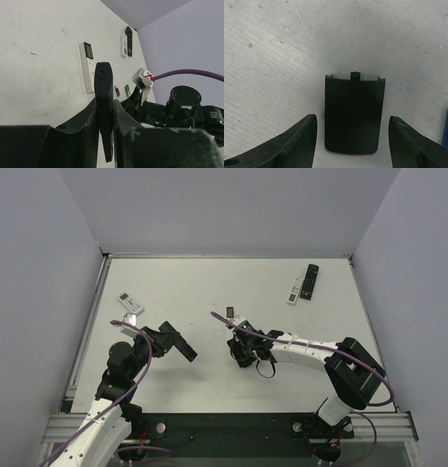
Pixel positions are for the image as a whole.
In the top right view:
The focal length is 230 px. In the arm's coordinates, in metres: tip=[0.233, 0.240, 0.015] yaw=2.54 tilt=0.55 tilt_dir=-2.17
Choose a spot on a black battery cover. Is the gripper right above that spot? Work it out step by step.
Black battery cover: pixel (353, 110)
Spot straight below the gripper: (351, 121)
Error right in the image ≈ 0.001 m
Error up in the image ≈ 0.011 m
Image right, in the arm's axes = (cos(yaw), sin(yaw)) = (cos(2.54), sin(2.54)) = (-0.824, 0.566)
Image up, in the arm's axes = (-sin(yaw), cos(yaw)) = (-0.566, -0.824)
Move = error right × image right + error up × image up = 0.001 × (-0.824, 0.566) + 0.011 × (-0.566, -0.824) = (-0.007, -0.008) m
Target = tip + move = (0.233, 0.240) + (-0.007, -0.008) = (0.226, 0.232) m
Distance to move = √((-0.007)² + (-0.008)²) = 0.011 m
Lined up (within 0.02 m)? 0.011 < 0.02, so yes
